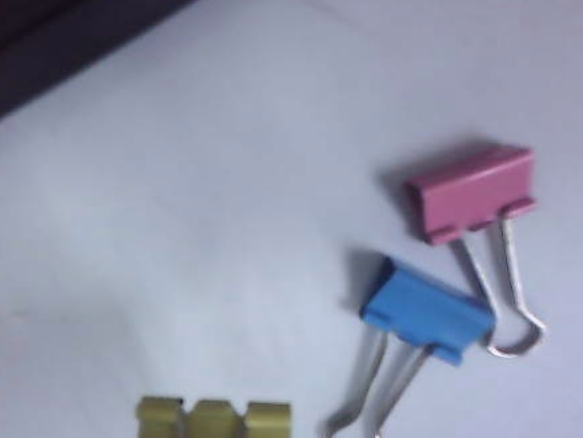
The camera depth at pixel (534,378) is 14.5 cm.
The distance separating pixel (539,126) and pixel (535,11) is roughly 2.5 cm.
From the lens, pixel (363,3) is about 13.6 cm away.
A string stretched from pixel (443,112) to pixel (159,207) would measure 6.7 cm.
The estimated distance from pixel (148,261) to pixel (363,3) is 7.4 cm.
The estimated depth of pixel (443,112) from the camera is 13.9 cm.
From where the picture was taken, pixel (539,126) is about 14.2 cm away.
The distance from the camera to pixel (159,207) is 13.4 cm.
